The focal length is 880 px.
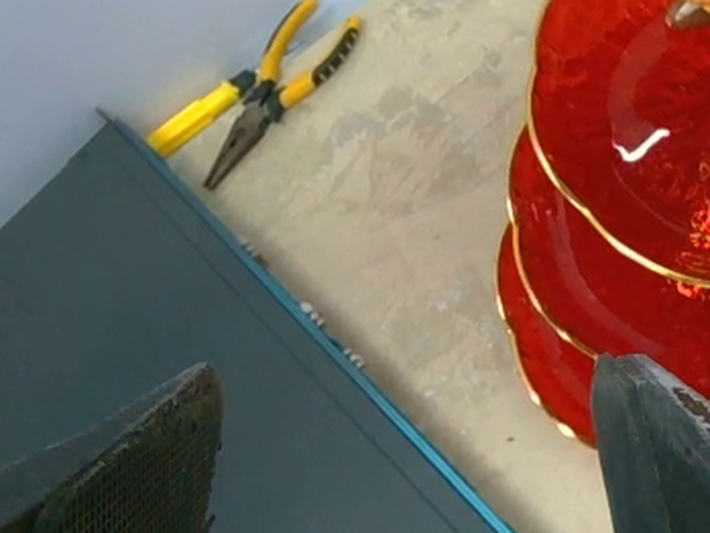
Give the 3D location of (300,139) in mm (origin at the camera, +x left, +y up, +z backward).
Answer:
(37, 91, -630)

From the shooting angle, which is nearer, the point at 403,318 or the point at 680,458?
the point at 680,458

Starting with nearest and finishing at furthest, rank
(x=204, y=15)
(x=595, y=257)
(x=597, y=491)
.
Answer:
(x=595, y=257), (x=597, y=491), (x=204, y=15)

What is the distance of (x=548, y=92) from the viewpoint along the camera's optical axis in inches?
12.02

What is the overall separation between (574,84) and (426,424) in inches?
11.01

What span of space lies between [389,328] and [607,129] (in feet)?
0.93

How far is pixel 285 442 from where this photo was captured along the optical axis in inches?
20.24

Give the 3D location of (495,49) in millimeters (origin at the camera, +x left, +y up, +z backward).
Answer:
(-99, 152, -600)

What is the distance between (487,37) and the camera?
0.60 metres

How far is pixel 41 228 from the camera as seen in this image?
625mm

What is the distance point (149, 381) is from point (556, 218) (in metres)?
0.29

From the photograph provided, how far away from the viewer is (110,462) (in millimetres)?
102

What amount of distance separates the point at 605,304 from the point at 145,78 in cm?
40.4

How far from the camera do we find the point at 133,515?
0.357 feet

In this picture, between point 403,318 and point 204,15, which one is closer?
point 403,318

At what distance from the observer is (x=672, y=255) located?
0.885ft

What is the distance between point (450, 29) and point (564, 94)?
1.089ft

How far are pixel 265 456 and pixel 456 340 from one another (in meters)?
0.13

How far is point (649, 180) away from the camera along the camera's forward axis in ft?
0.94

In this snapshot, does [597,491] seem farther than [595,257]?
Yes

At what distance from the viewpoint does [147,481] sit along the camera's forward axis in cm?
11.4

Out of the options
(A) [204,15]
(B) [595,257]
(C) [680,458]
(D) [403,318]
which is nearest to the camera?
(C) [680,458]

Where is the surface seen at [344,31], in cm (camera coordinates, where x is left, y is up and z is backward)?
(0.6, 17.1, -63.5)
